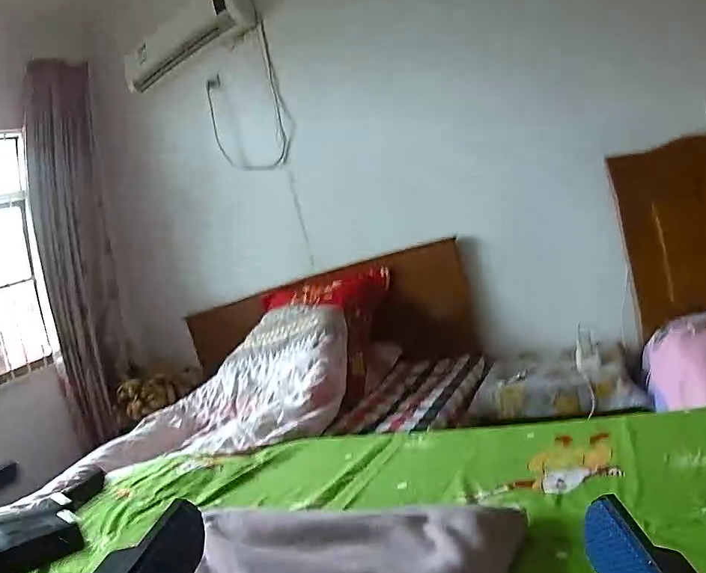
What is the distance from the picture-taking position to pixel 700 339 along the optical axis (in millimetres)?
931

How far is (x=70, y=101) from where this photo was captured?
237.9 cm

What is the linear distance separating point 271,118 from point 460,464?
190.1cm

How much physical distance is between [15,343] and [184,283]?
103.1cm

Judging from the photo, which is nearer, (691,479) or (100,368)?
(691,479)

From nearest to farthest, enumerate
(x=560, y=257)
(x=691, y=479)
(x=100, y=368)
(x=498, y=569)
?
(x=498, y=569), (x=691, y=479), (x=560, y=257), (x=100, y=368)

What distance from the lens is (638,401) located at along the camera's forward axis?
3.515 ft

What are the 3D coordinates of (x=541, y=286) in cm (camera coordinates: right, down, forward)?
(68.9, -1.6, 161.0)

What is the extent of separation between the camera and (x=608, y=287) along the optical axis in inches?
58.88

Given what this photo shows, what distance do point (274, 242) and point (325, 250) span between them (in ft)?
0.90

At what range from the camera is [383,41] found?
1.77m

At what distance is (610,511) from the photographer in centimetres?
8.6

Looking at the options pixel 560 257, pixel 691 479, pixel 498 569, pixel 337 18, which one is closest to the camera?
pixel 498 569

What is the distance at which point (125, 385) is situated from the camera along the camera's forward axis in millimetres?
2120

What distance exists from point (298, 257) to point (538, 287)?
1036mm

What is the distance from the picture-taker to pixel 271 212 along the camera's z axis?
210.2 centimetres

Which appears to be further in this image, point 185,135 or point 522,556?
point 185,135

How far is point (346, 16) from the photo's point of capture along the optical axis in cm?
182.8

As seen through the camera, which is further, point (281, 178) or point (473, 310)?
point (281, 178)

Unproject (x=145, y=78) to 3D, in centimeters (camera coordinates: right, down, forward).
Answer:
(-117.3, -122.7, 225.7)

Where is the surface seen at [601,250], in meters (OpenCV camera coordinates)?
(0.880, -0.159, 1.494)

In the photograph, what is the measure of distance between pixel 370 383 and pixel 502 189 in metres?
0.86

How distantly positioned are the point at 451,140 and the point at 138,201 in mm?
1790
